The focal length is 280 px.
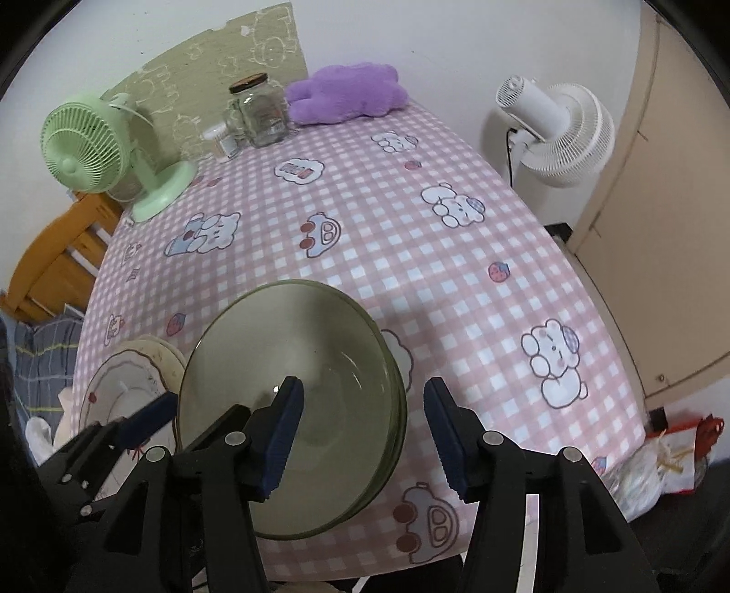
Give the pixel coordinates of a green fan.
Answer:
(101,151)

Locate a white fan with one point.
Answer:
[561, 132]

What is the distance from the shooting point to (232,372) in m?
0.15

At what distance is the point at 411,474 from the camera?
0.590 feet

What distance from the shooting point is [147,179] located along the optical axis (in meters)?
0.39

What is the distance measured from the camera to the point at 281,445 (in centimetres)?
8.1

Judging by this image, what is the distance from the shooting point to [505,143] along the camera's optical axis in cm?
63.9

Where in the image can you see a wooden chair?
(55, 260)

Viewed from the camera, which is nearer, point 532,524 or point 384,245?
point 532,524

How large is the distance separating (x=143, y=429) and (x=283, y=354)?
0.344ft

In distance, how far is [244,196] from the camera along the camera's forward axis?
0.36 meters

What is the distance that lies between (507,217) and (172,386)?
376mm

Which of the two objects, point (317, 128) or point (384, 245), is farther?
point (317, 128)

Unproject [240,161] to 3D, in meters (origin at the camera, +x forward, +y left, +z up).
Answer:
(0.426, 0.224, 0.278)

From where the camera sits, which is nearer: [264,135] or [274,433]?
[274,433]

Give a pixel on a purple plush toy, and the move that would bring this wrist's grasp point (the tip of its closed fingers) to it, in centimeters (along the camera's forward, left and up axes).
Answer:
(347, 94), offset (26.3, 2.9, 42.8)

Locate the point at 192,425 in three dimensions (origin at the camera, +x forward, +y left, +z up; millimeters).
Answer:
(128, 96, -63)

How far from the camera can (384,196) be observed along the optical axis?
12.49 inches

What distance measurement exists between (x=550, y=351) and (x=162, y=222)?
1.895 feet

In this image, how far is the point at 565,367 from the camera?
19.6 cm

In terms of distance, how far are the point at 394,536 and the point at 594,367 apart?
22.3 centimetres
